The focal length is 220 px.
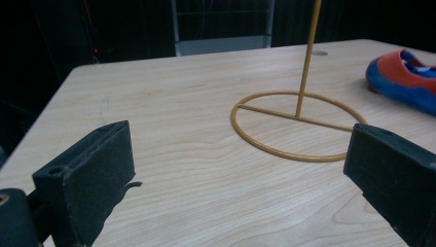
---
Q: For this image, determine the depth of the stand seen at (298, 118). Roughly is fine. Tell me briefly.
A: Somewhere near 274 millimetres.
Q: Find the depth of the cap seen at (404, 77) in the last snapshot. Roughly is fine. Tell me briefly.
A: Close to 288 millimetres.
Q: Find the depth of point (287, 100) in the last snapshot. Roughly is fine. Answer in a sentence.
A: It's roughly 326 millimetres from the lens.
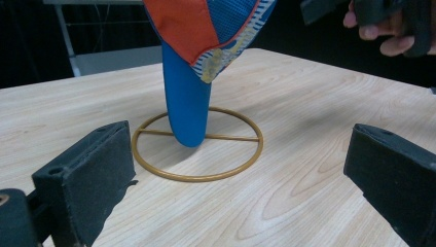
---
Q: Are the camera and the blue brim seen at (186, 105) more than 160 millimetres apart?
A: yes
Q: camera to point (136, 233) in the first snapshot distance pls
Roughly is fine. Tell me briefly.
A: 152 millimetres from the camera.
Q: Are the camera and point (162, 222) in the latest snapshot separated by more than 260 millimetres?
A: no
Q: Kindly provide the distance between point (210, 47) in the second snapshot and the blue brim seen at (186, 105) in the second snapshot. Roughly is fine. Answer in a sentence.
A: My estimate is 61 millimetres.
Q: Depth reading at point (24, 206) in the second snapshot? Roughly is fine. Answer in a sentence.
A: That's 50 millimetres.
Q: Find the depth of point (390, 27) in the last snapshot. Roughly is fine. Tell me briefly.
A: Looks like 233 millimetres.
